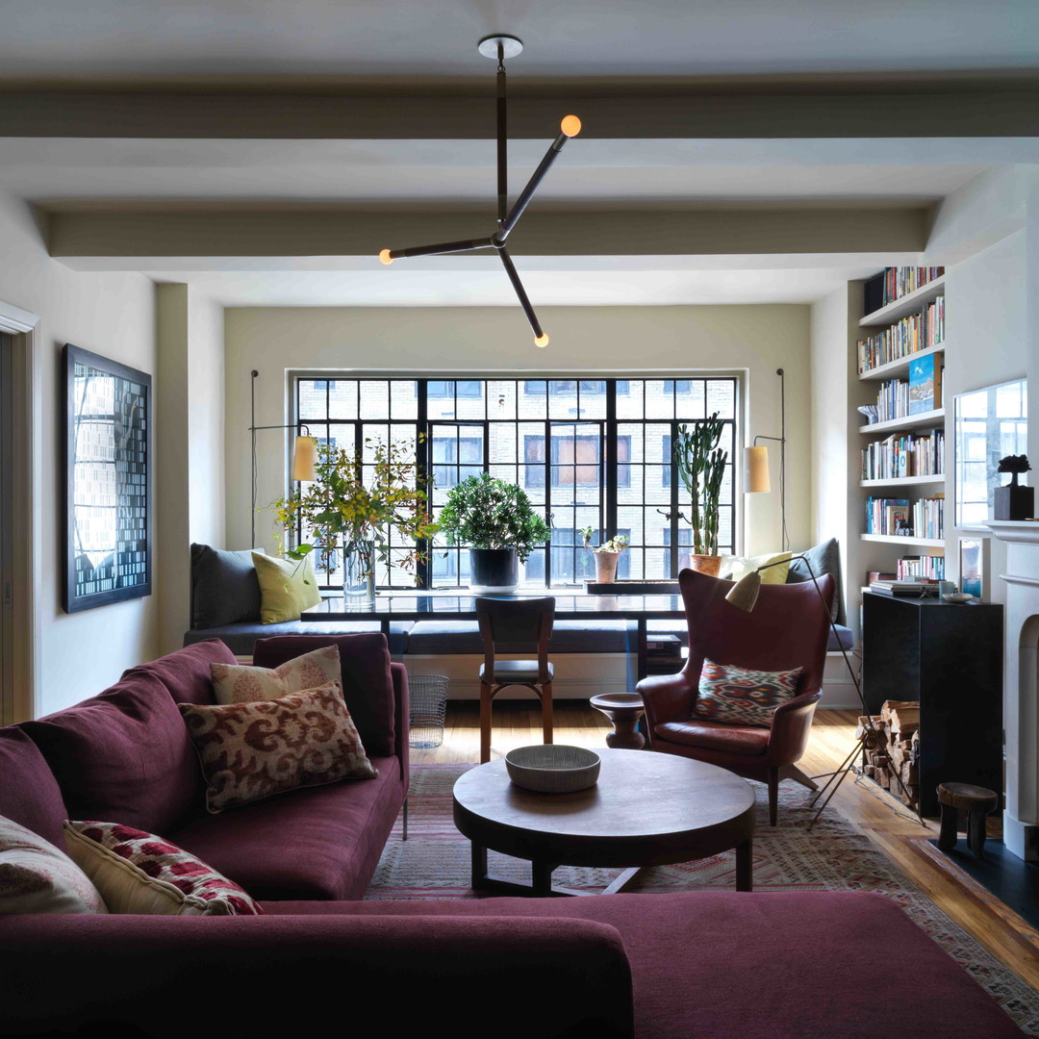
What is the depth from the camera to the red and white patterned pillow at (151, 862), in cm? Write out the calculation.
Edges: (64, 823), (261, 911)
True size across the view ~ 37.0 cm
Size in the image = sqrt((261 - 64)**2 + (911 - 823)**2) = 216 px
Focal length ~ 850 px
Depth = focal length * true size / size in the image = 850 * 37.0 / 216 = 145.6 cm
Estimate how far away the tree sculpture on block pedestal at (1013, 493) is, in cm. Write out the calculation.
Edges: (1014, 454), (1013, 520)
True size across the view ~ 25.5 cm
Size in the image = sqrt((1014 - 1013)**2 + (520 - 454)**2) = 66 px
Depth = focal length * true size / size in the image = 850 * 25.5 / 66 = 328.4 cm
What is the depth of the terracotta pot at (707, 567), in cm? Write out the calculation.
Edges: (689, 565), (721, 565)
True size across the view ~ 22.7 cm
Size in the image = 721 - 689 = 32 px
Depth = focal length * true size / size in the image = 850 * 22.7 / 32 = 603.0 cm
